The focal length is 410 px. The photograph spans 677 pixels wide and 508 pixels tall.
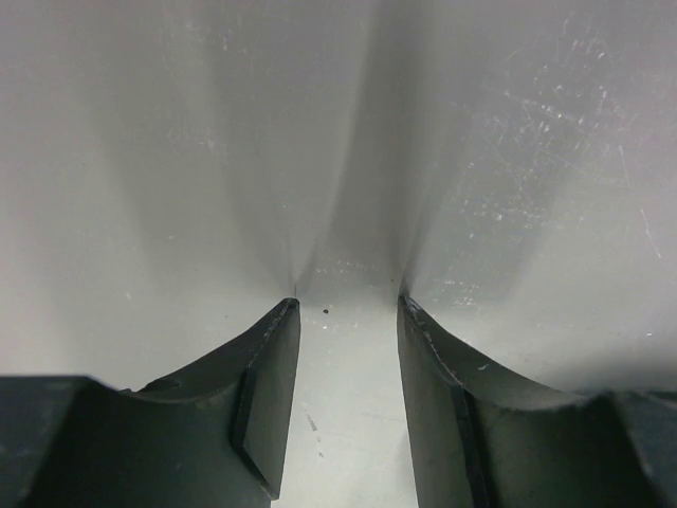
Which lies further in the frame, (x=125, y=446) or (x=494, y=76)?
(x=494, y=76)

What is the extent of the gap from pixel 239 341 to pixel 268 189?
47mm

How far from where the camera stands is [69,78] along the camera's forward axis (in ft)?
0.360

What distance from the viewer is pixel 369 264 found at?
0.459 feet

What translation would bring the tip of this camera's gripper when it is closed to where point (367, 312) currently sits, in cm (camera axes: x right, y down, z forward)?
(0.8, 0.3, 0.6)

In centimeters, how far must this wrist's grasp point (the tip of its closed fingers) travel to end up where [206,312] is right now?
5.8

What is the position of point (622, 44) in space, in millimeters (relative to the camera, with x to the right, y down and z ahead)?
(62, -47, 91)

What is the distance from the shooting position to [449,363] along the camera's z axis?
0.087 meters

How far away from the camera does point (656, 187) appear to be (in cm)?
11.1

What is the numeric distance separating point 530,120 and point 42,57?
0.127m

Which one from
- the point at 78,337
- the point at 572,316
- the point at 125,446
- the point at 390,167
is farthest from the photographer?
the point at 78,337

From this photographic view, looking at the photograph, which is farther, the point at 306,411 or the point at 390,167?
the point at 306,411

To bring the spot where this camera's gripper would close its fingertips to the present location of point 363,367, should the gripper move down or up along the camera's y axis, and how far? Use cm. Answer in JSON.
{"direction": "down", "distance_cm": 2.9}

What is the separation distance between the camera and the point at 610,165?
0.358 ft

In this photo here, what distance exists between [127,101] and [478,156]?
9.7cm

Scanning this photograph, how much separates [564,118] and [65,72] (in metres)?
0.131

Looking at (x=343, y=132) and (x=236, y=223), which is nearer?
(x=343, y=132)

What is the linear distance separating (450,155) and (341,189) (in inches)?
1.28

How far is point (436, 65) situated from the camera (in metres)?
0.098

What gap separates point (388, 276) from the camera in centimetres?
14.3

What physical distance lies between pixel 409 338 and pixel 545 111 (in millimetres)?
69

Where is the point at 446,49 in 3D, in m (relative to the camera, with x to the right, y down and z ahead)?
(0.024, -0.048, 0.096)

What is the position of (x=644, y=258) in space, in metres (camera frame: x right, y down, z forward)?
(0.093, 0.001, 0.126)

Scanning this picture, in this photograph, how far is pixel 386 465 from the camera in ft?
0.757

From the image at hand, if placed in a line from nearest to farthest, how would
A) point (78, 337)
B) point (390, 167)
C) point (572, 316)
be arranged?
1. point (390, 167)
2. point (572, 316)
3. point (78, 337)

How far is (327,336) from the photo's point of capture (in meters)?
0.166

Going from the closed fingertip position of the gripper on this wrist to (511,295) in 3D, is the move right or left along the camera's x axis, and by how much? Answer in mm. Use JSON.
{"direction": "right", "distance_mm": 57}
